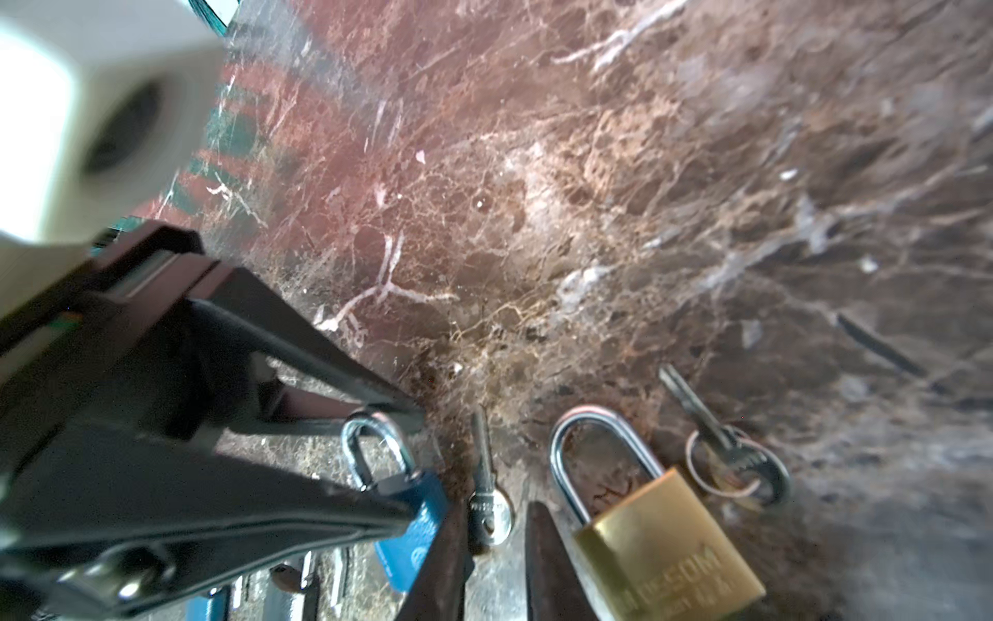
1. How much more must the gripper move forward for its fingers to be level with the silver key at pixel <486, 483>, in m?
0.024 m
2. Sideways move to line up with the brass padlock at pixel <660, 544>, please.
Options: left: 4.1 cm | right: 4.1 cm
right: 4.1 cm
